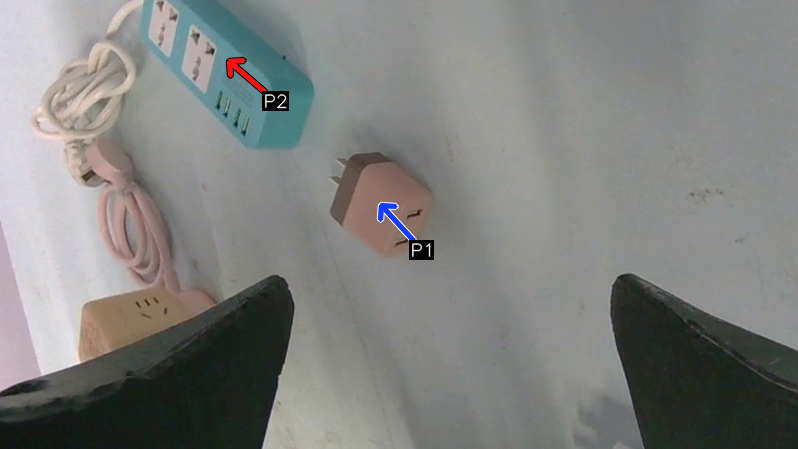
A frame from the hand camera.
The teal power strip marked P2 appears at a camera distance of 33.0 cm.
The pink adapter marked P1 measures 5.2 cm across.
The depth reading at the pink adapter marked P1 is 27.8 cm.
